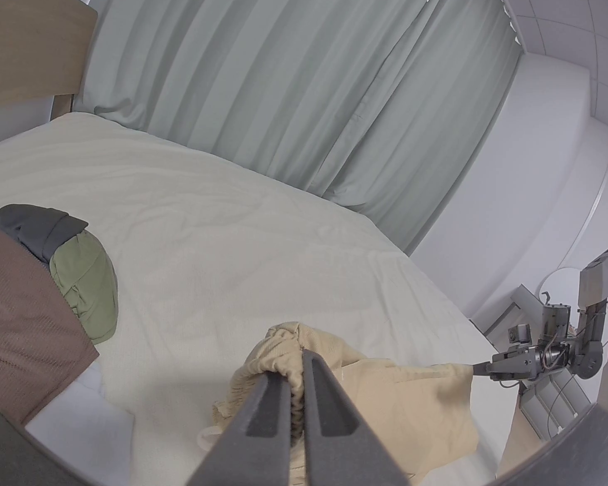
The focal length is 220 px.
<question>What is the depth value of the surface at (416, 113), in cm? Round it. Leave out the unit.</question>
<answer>125</answer>
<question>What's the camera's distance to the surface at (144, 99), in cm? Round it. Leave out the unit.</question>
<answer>73</answer>
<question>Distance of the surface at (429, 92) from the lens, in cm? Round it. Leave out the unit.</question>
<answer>118</answer>
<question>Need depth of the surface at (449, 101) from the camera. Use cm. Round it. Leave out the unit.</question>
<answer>126</answer>
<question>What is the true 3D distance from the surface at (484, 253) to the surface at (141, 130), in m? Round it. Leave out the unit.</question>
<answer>2.69</answer>
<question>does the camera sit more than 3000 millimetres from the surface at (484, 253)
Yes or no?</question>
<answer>No</answer>
